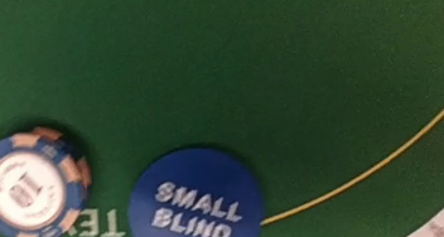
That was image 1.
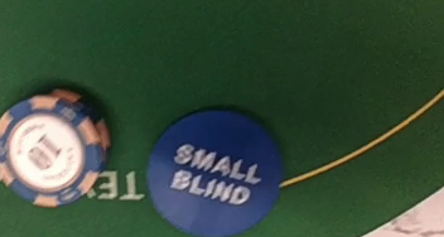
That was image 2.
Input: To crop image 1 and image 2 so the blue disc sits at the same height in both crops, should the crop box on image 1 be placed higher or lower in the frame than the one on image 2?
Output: lower
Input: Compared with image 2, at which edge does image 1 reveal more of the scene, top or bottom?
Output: top
